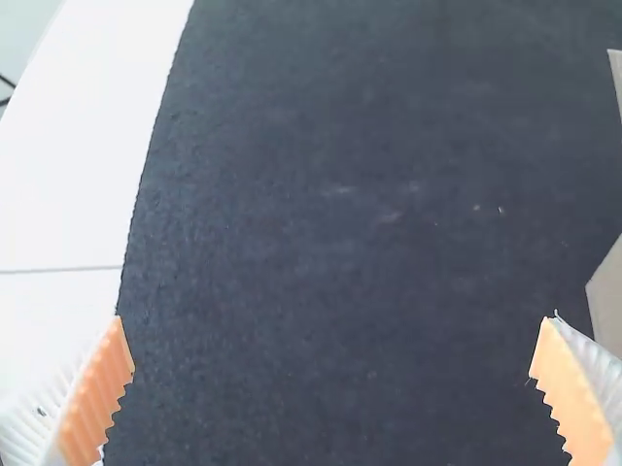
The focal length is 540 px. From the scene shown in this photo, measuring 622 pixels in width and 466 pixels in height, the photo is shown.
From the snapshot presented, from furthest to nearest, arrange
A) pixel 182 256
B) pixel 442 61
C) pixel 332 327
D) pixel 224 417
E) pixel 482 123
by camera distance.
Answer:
1. pixel 442 61
2. pixel 482 123
3. pixel 182 256
4. pixel 332 327
5. pixel 224 417

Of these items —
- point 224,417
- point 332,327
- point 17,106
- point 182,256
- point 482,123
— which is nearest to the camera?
point 224,417

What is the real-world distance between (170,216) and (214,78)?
0.547 ft

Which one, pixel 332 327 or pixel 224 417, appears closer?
pixel 224 417

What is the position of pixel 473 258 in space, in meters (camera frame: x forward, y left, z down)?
(0.392, -0.104, 0.012)

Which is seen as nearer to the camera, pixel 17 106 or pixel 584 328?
pixel 584 328

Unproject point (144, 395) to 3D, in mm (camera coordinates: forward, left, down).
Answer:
(356, 140, 112)

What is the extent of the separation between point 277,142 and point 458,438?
11.31 inches

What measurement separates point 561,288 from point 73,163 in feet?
1.546

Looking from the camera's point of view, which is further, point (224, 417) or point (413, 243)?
point (413, 243)

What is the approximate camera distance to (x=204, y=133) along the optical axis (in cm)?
47.4

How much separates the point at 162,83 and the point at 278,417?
1.214 feet

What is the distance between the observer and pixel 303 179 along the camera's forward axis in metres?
0.438

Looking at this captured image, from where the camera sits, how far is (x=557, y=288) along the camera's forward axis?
0.374m

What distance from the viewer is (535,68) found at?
0.490 m

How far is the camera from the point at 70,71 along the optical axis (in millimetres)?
569

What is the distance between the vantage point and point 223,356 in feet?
1.208

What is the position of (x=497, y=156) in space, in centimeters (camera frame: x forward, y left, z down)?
(43.7, -13.8, -7.4)

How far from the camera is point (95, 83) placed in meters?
0.547

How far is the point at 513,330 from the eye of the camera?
0.362 meters

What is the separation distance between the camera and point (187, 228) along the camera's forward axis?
424 millimetres

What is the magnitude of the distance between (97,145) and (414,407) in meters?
0.396

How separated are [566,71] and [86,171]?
19.81 inches
